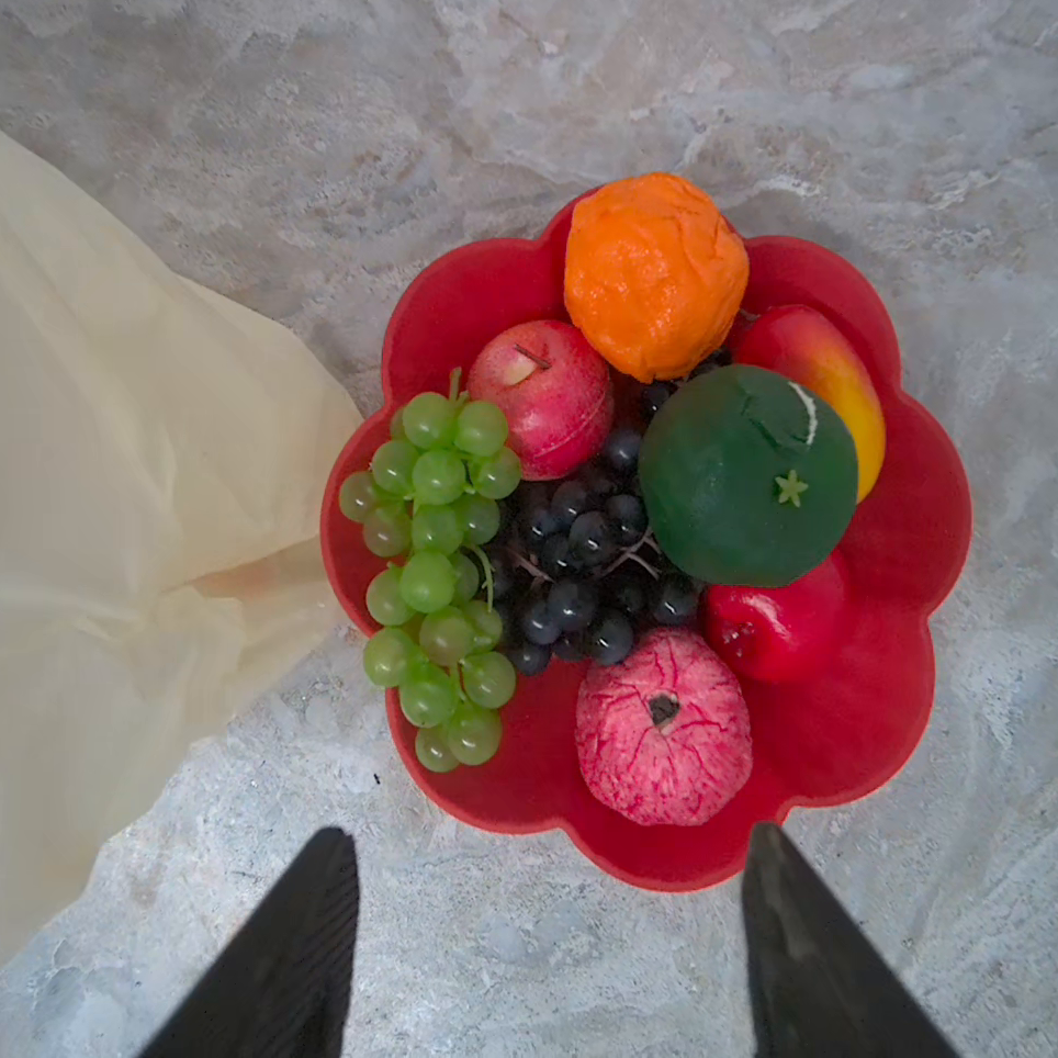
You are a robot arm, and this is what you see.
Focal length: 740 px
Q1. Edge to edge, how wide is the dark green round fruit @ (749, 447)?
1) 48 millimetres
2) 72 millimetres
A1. 2)

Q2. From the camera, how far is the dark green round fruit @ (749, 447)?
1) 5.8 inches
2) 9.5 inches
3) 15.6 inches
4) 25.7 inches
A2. 2)

